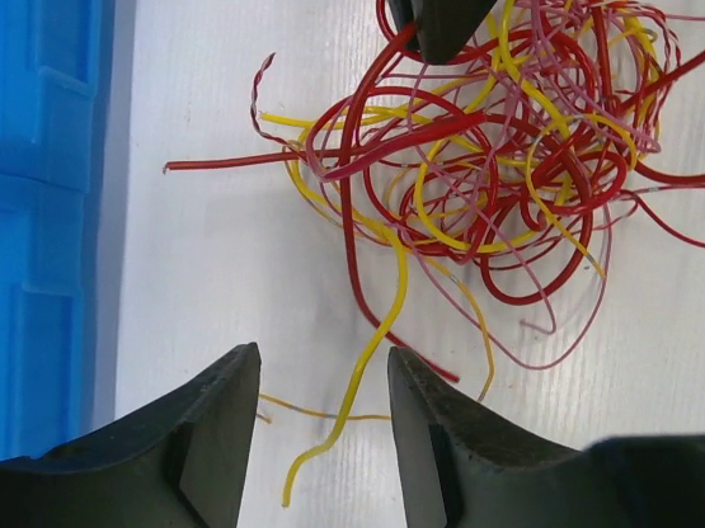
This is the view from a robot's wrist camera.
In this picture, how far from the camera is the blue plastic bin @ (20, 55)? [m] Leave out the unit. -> 0.179
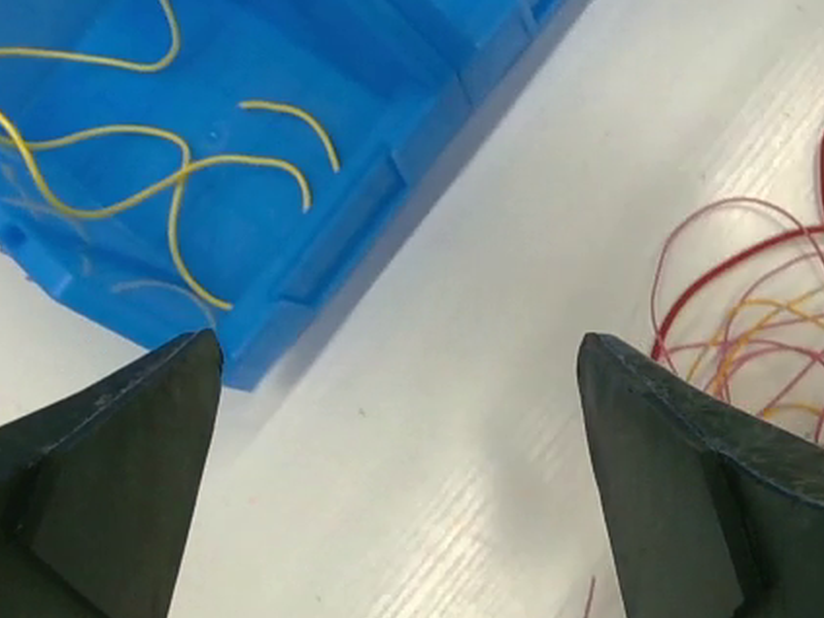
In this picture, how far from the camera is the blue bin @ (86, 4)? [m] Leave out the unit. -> 0.405
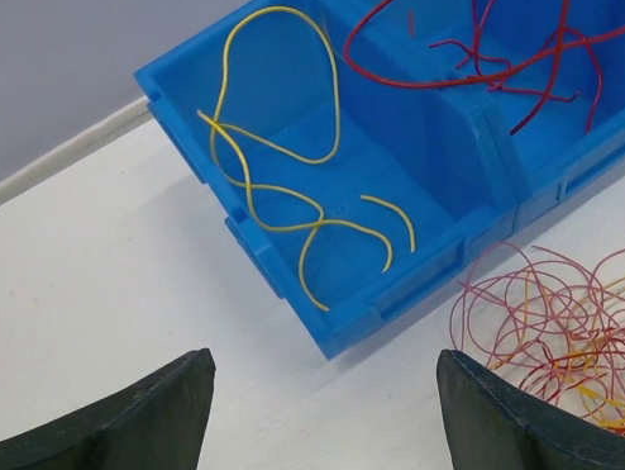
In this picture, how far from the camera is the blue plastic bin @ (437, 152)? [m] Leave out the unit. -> 0.332
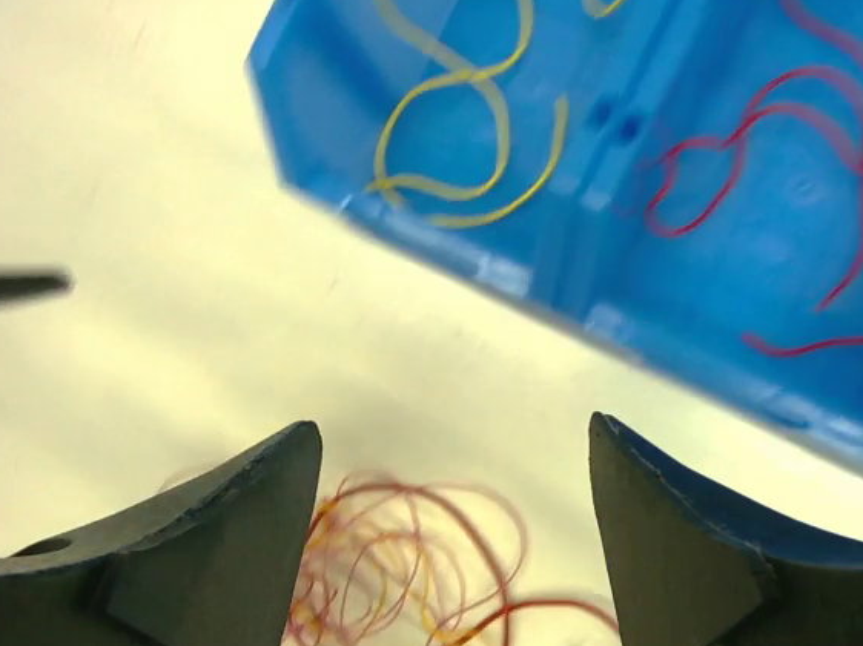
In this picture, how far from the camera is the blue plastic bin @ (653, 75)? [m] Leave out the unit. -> 0.209
